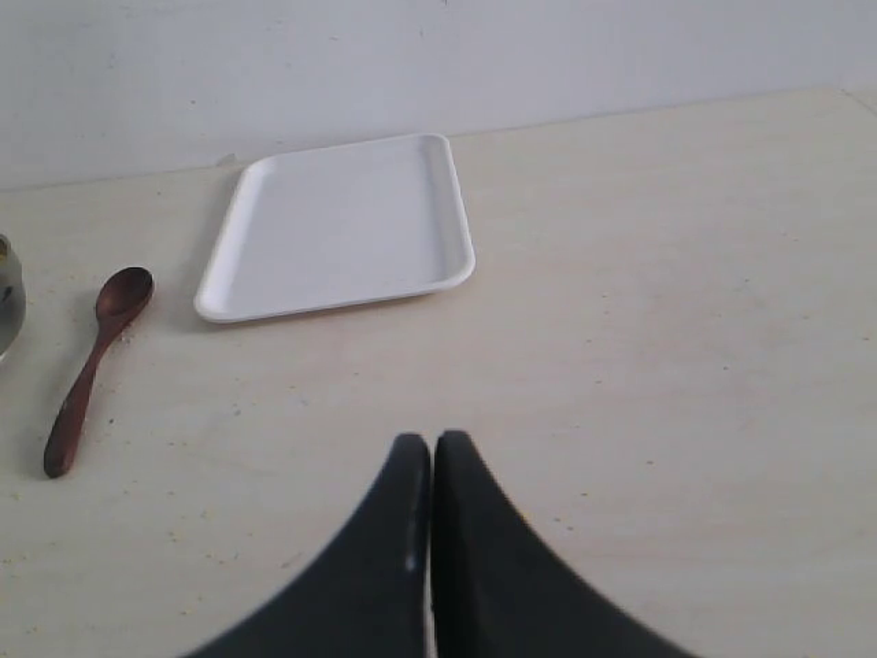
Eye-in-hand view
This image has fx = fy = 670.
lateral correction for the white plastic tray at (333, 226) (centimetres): left 7.7
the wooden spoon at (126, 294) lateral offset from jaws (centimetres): left 21.8
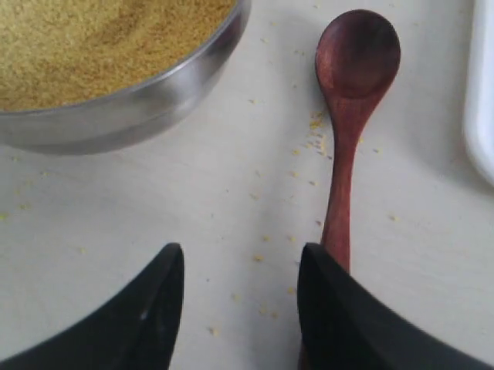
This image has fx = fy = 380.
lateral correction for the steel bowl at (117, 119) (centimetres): left 3.9
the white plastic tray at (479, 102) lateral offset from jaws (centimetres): right 11.3
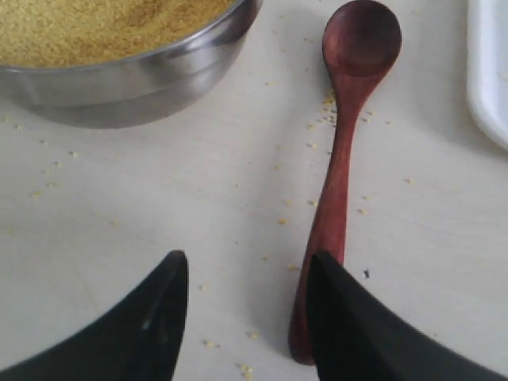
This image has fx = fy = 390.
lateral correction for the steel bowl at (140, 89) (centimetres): left 3.8
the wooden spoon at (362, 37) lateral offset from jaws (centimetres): right 6.1
